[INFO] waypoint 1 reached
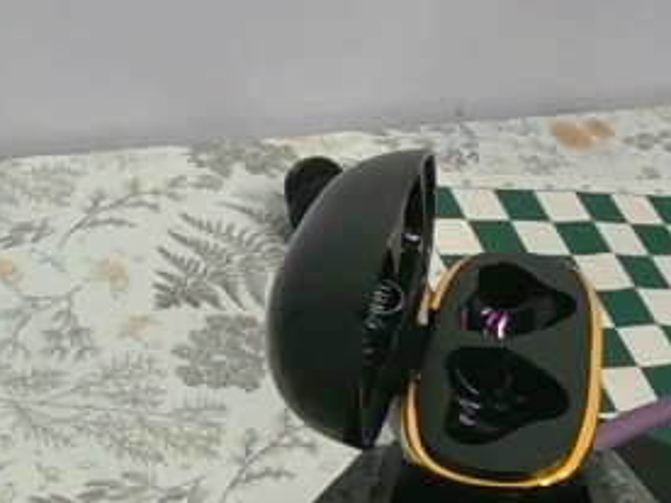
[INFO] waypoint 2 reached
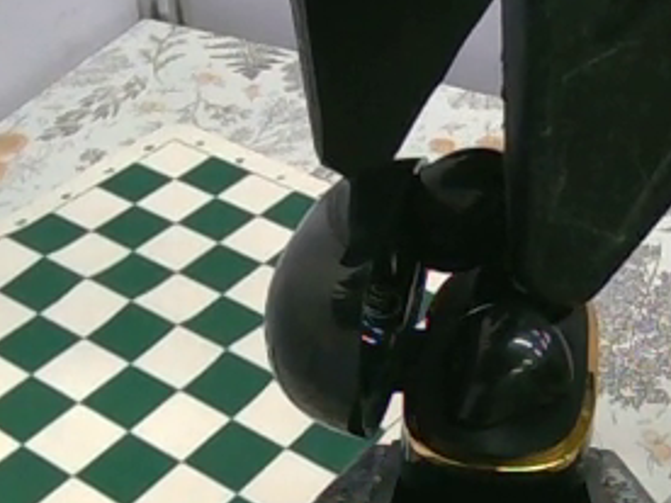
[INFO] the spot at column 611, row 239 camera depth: 13 cm
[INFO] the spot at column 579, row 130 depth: 12 cm
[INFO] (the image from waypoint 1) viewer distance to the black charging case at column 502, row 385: 12 cm
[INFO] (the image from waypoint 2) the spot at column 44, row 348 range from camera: 62 cm
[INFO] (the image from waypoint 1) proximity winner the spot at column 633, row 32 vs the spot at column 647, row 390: the spot at column 647, row 390
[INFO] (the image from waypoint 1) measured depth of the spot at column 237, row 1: 70 cm
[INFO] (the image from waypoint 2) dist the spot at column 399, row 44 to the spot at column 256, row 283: 47 cm
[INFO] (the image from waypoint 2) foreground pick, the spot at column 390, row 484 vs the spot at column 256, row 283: the spot at column 390, row 484
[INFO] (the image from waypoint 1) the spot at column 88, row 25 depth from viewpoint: 66 cm
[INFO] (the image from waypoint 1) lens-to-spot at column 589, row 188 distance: 84 cm
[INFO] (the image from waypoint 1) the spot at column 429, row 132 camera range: 84 cm
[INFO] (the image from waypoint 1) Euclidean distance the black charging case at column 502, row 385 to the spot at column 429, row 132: 73 cm
